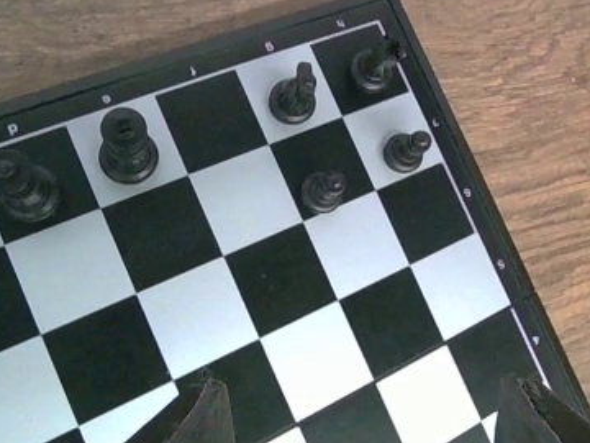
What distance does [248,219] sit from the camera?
0.24 meters

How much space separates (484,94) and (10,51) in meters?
0.20

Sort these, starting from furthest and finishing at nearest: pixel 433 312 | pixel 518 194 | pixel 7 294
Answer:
pixel 518 194 → pixel 433 312 → pixel 7 294

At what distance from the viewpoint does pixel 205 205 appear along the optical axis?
0.23m

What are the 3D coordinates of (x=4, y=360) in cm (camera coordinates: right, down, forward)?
(-9.1, 4.3, 21.5)

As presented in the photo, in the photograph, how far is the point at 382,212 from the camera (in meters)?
0.25

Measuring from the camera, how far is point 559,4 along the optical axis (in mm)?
299

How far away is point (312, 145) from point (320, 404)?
0.10 m

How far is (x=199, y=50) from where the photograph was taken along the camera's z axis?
9.62 inches

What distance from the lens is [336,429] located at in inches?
9.08

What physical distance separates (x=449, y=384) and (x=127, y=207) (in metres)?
0.13

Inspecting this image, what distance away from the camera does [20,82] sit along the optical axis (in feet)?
0.81

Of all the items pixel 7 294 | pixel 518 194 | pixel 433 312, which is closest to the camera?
pixel 7 294

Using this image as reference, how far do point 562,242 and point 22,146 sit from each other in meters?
0.22

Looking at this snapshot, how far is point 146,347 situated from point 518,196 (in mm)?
167

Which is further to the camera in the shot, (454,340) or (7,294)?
(454,340)

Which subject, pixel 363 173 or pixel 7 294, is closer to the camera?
pixel 7 294

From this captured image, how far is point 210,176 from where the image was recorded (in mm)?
236

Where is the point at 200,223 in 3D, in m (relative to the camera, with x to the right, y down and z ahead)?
(-0.033, 0.001, 0.233)

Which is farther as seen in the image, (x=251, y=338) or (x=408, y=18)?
(x=408, y=18)

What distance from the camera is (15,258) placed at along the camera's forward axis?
220 millimetres

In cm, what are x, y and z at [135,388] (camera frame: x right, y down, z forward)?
(-5.2, 5.4, 22.0)

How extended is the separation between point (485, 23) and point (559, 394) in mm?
167
